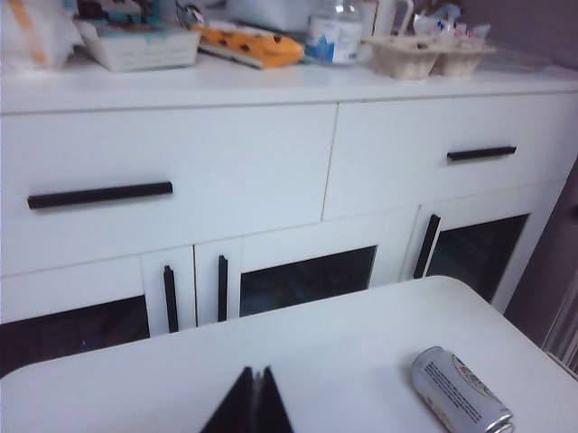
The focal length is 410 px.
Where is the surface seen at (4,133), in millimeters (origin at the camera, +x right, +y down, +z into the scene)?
(-289, -84, 407)

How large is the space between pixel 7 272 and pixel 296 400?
376 mm

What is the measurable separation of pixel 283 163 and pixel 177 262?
203 millimetres

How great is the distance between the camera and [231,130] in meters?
0.51

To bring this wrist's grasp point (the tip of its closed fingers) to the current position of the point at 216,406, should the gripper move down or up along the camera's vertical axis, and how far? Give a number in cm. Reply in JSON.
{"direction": "down", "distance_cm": 18.9}

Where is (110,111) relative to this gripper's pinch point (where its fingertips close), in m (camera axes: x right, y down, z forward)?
(-0.189, -0.151, 0.344)

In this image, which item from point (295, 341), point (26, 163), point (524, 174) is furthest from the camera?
point (524, 174)

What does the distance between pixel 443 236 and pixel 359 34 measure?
17.21 inches

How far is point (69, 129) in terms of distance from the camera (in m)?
0.43

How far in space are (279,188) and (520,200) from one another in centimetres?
56.8

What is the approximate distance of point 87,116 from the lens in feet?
1.42

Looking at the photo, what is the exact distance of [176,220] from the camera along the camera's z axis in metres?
0.54

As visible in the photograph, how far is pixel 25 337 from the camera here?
53.6cm

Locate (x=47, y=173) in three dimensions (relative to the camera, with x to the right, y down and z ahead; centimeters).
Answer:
(-26.8, -4.7, 44.3)

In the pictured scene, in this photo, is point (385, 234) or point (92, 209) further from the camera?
point (385, 234)

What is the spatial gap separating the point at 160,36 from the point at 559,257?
0.94m

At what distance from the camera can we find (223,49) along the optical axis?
23.29 inches

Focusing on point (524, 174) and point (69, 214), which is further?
point (524, 174)

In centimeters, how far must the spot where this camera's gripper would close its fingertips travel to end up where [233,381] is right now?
47.0

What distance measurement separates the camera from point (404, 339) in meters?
0.61

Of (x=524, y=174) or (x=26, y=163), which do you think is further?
(x=524, y=174)

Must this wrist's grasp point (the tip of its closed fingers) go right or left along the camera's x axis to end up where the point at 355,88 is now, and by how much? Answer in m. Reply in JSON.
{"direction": "right", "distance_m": 0.088}

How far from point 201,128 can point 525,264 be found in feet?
2.88

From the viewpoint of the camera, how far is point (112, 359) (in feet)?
1.76

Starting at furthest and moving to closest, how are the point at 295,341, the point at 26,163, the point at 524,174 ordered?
the point at 524,174 → the point at 295,341 → the point at 26,163

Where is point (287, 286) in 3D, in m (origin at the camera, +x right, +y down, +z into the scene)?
(-0.016, 0.118, 0.699)

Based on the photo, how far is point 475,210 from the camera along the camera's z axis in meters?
0.81
